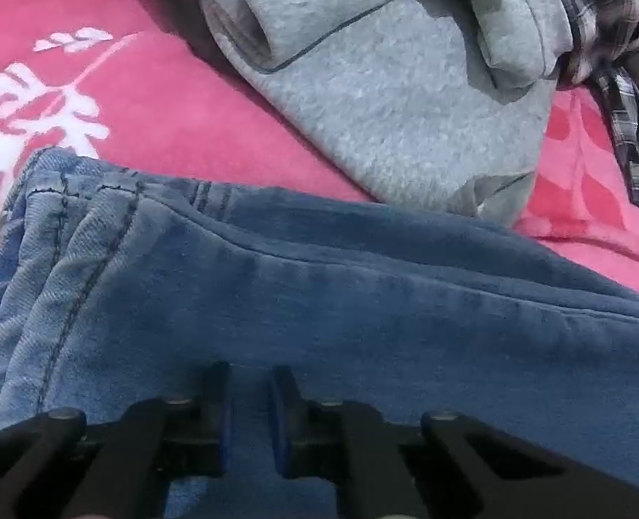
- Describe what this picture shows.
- A black two-fingered gripper is held over a blue denim garment, with a grey fabric garment and some plaid cloth behind it on a pink patterned blanket.
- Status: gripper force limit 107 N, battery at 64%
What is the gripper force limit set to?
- The gripper force limit is set to 107 N.
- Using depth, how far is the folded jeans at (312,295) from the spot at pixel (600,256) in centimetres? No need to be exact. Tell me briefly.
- Somewhere around 24 centimetres.
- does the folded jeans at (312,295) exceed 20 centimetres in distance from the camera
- no
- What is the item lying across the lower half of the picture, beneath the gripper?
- Blue denim clothing
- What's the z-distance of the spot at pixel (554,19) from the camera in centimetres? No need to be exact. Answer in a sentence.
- It's 31 centimetres away.
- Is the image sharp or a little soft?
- The image is a little soft, with the gripper in the foreground looking blurry.
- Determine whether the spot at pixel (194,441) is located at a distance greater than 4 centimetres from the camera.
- yes
